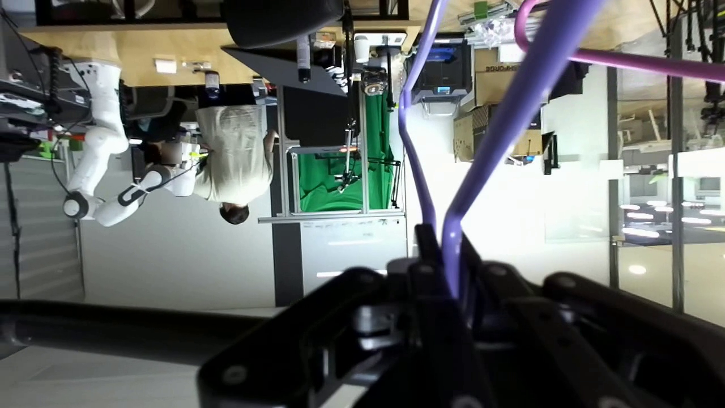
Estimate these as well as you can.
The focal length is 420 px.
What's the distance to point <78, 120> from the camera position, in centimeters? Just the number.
243.7
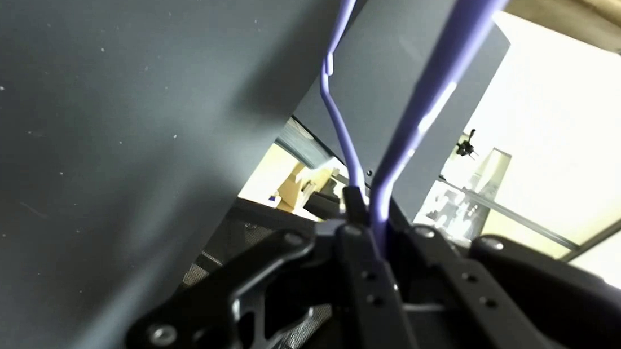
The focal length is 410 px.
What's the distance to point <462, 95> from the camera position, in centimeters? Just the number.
76.9
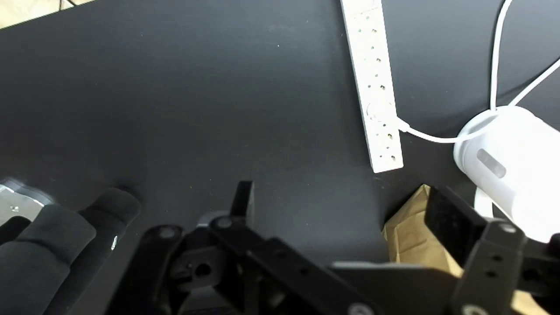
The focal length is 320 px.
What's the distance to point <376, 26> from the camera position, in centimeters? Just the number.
46.1
